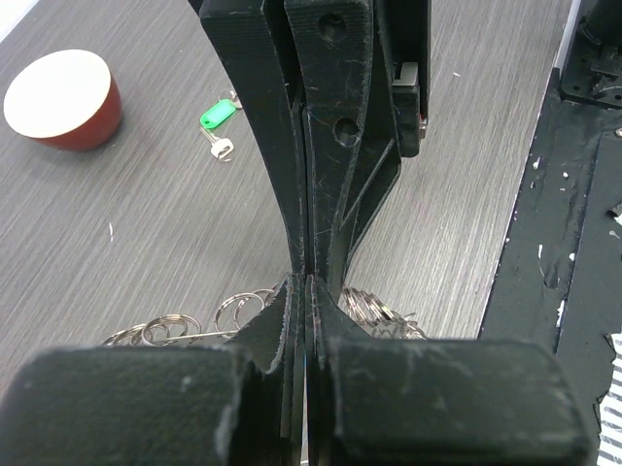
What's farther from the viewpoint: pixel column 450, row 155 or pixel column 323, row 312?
pixel column 450, row 155
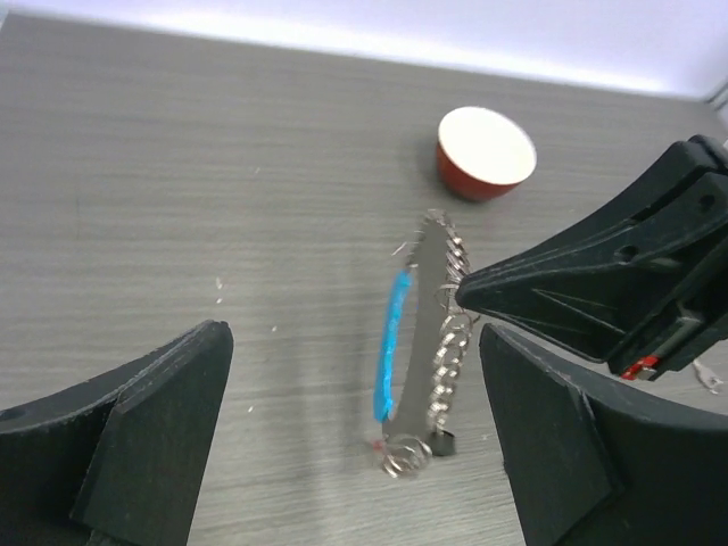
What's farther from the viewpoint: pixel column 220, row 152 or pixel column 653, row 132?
pixel column 653, row 132
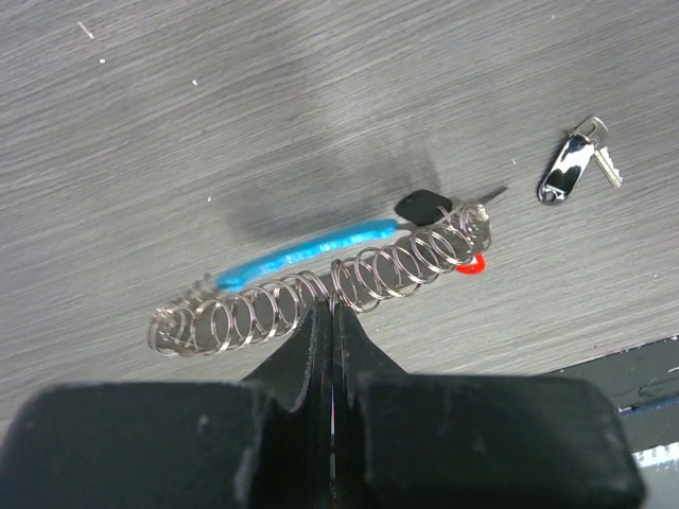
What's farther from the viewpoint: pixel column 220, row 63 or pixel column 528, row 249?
pixel column 528, row 249
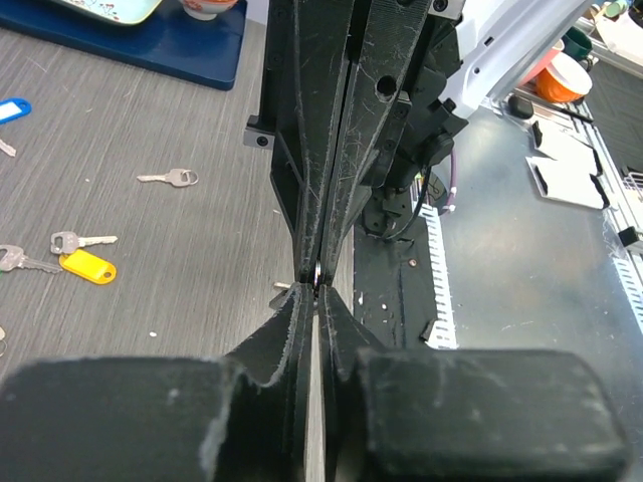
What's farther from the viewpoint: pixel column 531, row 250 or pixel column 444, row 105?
pixel column 531, row 250
